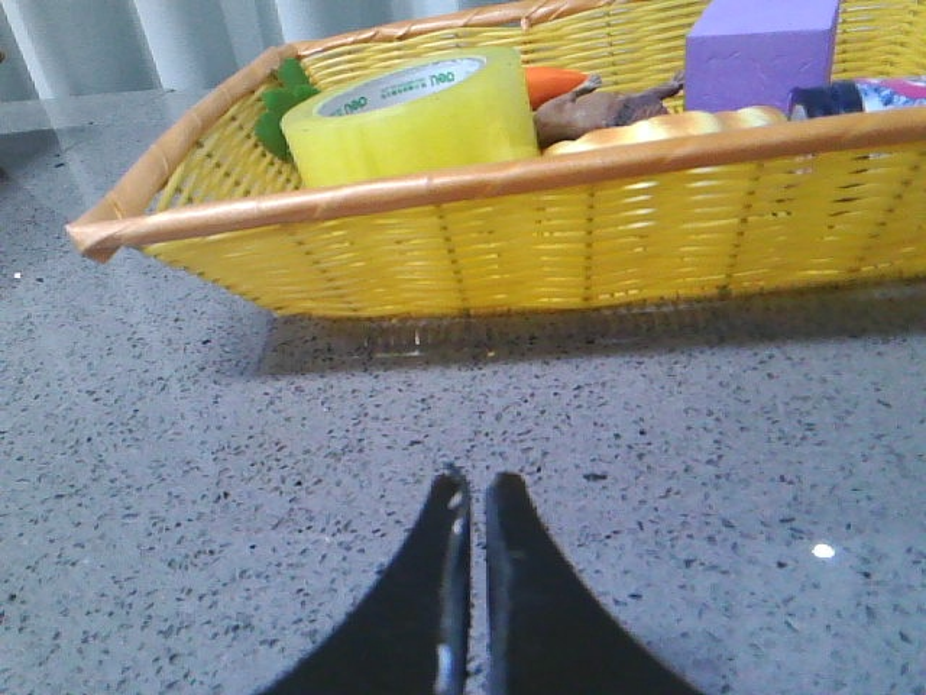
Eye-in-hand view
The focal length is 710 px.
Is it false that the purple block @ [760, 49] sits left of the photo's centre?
yes
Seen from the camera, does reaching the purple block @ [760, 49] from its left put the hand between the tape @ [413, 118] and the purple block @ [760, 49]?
yes
